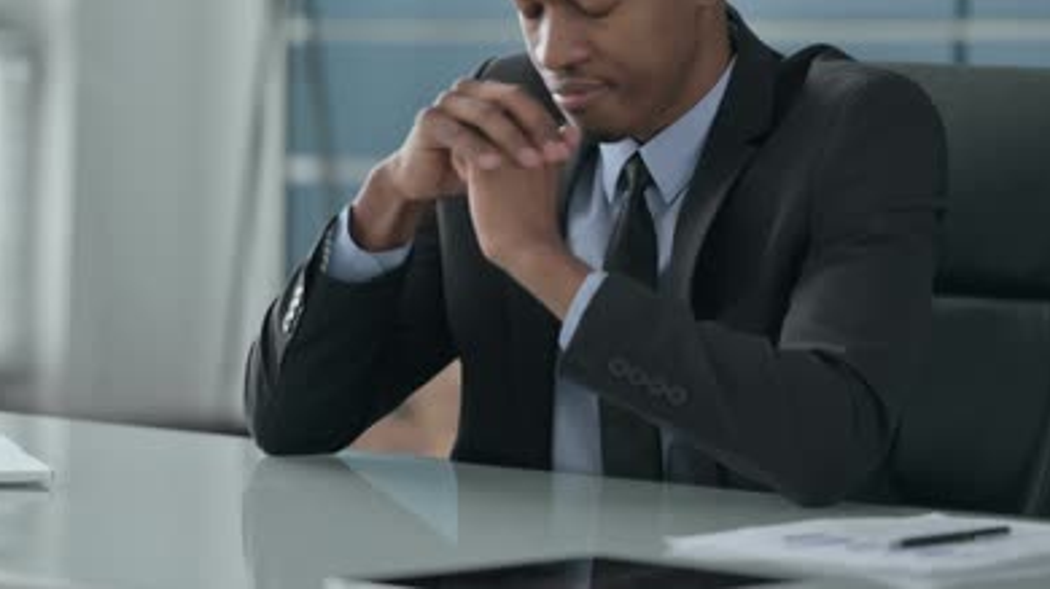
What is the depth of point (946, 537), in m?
2.220
